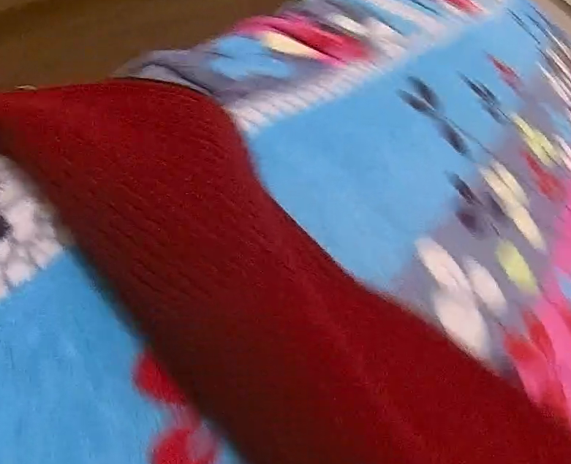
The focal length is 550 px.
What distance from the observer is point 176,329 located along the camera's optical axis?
0.197m

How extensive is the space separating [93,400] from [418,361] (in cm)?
15.9

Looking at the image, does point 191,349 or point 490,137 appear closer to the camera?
point 191,349

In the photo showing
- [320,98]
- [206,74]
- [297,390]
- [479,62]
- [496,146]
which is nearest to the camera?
[297,390]

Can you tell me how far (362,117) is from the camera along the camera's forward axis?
1.203ft

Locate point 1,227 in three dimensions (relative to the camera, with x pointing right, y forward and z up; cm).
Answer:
(-11.3, 19.8, 0.5)

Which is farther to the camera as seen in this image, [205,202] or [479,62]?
[479,62]

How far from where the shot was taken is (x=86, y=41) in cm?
109.1

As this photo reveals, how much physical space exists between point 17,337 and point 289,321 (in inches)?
3.95

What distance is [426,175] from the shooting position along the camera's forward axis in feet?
1.208

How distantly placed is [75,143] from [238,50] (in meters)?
0.175

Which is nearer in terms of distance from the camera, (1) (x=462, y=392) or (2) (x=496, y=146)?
(1) (x=462, y=392)

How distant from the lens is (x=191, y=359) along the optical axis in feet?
0.642

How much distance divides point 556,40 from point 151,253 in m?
1.022

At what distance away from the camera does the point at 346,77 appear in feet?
1.275

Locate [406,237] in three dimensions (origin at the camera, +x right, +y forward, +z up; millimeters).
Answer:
(71, 318, -2)

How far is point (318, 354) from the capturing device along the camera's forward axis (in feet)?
0.650

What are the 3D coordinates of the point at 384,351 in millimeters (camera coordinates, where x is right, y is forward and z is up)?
(48, 253, -55)

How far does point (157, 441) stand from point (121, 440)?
0.013 metres

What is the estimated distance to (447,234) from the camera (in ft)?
1.128

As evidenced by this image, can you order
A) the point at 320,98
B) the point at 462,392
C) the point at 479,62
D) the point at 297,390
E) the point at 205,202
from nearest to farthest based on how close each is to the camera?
1. the point at 297,390
2. the point at 205,202
3. the point at 462,392
4. the point at 320,98
5. the point at 479,62

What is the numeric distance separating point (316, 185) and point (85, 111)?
0.130 m

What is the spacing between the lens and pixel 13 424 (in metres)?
0.158
